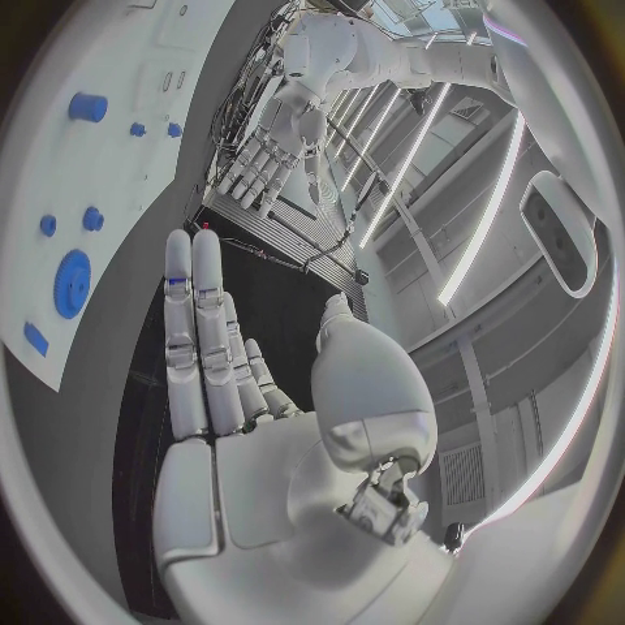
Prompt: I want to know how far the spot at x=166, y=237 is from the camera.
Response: about 15 inches

